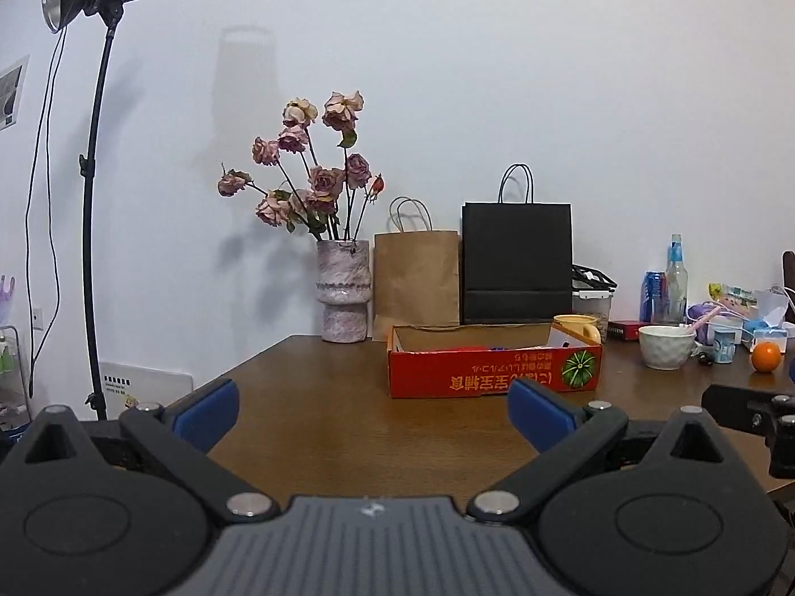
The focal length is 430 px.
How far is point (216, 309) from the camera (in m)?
1.141
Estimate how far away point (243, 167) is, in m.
1.105
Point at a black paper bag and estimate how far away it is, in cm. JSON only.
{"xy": [517, 247], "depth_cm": 90.4}
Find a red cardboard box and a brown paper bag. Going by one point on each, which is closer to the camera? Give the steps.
Red cardboard box: pixel (432, 362), depth ≈ 57.6 cm
Brown paper bag: pixel (416, 265), depth ≈ 99.1 cm
Comparison: 57.6 < 99.1
Answer: red cardboard box
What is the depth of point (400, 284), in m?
0.998
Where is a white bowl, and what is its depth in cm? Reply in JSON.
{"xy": [667, 347], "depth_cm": 61.0}
